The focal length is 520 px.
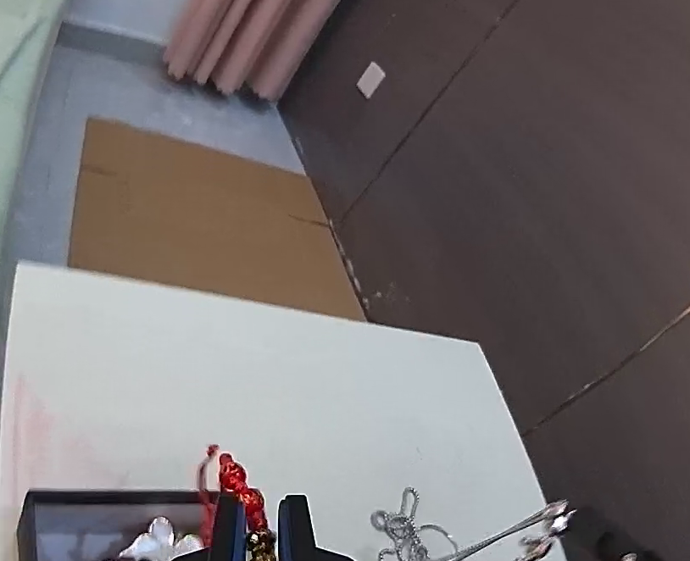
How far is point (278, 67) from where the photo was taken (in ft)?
5.353

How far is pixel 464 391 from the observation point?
0.470 m

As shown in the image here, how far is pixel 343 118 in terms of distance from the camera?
1483 mm

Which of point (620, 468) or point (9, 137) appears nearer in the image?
point (9, 137)

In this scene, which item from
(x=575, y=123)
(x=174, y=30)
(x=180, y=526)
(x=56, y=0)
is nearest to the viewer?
(x=180, y=526)

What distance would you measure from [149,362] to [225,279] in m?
0.780

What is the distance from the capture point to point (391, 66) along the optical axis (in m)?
1.342

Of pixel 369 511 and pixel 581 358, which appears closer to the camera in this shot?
pixel 369 511

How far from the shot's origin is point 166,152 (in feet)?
4.169

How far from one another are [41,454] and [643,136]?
0.922m

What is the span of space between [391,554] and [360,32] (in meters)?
1.514

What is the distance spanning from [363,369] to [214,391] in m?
0.136

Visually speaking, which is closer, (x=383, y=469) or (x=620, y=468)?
(x=383, y=469)

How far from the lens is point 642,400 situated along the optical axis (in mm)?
688

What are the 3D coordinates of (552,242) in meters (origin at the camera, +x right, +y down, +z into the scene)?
(0.371, -0.078, 0.884)

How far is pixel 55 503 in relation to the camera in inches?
6.38

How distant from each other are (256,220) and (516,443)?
3.095 feet

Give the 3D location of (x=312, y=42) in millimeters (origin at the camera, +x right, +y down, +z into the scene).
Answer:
(-79, -791, 1603)

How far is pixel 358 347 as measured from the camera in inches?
16.64

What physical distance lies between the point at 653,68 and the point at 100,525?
1000 millimetres

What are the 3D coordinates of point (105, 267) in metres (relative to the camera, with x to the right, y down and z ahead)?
(-0.441, -0.035, 0.902)

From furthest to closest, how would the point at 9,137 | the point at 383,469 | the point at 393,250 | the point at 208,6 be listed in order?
the point at 208,6
the point at 393,250
the point at 9,137
the point at 383,469

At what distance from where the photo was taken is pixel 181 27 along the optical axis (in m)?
1.424
